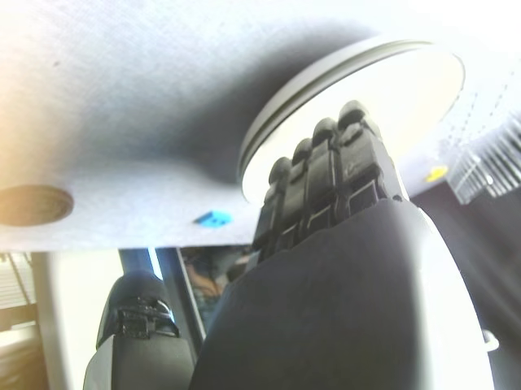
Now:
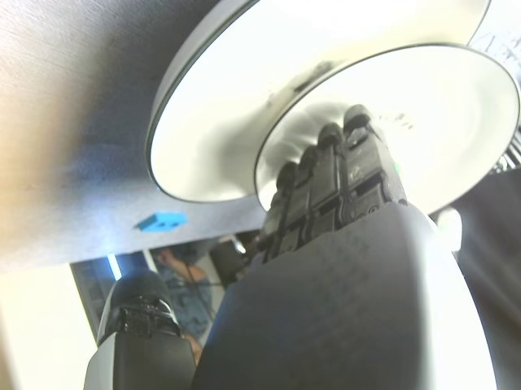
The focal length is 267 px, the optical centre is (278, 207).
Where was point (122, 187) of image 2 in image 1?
[200, 183]
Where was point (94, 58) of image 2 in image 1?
[219, 96]
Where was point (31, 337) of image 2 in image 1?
[85, 320]
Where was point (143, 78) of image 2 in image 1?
[239, 108]
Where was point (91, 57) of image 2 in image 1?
[218, 95]
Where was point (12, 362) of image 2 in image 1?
[68, 341]
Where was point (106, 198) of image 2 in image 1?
[187, 191]
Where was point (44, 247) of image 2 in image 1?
[133, 228]
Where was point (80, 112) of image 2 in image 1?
[199, 127]
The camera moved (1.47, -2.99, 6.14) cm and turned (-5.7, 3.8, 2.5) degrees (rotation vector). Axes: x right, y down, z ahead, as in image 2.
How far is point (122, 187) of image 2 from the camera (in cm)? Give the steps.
Same point in image 1: (200, 183)
Lens distortion: small
Without the rotation = (200, 183) rotated by (5.7, -3.8, -2.5) degrees = (178, 159)
Parallax in x = 178 − 122 = 56 px
Pixels from centre = 178 − 278 = -100 px
Depth = (focal length × move right − pixels from centre × move ahead) ÷ parallax = (267 × 1.47 − (-100) × 6.14) ÷ 56 = (392.49 − (-614)) ÷ 56 = 1006.49 ÷ 56 = 18.0 cm
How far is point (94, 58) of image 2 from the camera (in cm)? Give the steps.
Same point in image 1: (219, 96)
Lens distortion: small
Without the rotation = (219, 96) rotated by (5.7, -3.8, -2.5) degrees = (191, 64)
Parallax in x = 191 − 94 = 97 px
Pixels from centre = 191 − 278 = -87 px
Depth = (focal length × move right − pixels from centre × move ahead) ÷ parallax = (267 × 1.47 − (-87) × 6.14) ÷ 97 = (392.49 − (-534.18)) ÷ 97 = 926.67 ÷ 97 = 9.6 cm
